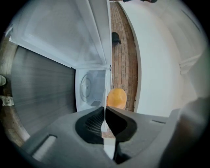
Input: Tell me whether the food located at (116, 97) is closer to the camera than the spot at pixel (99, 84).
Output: yes
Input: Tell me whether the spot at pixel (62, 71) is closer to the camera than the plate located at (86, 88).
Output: yes
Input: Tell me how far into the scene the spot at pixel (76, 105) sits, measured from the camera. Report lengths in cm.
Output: 32.0 cm
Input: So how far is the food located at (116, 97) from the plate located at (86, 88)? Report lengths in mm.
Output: 339 mm
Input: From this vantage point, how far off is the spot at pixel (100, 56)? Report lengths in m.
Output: 0.167 m
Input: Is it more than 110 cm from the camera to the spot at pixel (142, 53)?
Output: no
